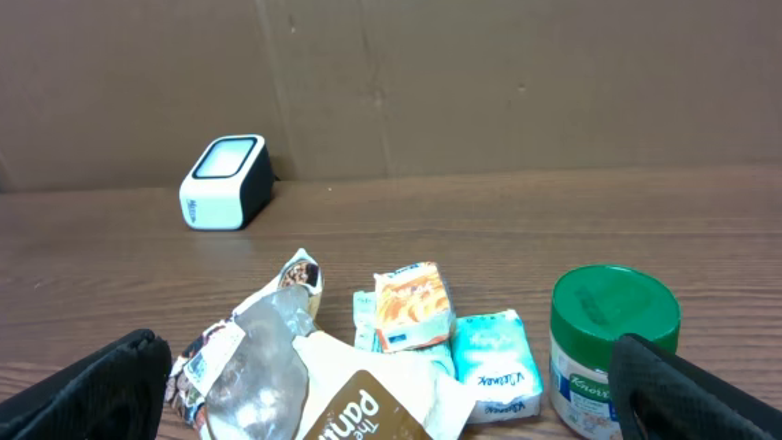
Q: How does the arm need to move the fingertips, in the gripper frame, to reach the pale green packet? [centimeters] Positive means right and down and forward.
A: 2.6, 14.7, 14.6
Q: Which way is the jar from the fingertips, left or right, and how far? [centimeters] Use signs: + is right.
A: 11.7
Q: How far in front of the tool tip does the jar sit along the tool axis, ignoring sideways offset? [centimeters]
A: 12.4
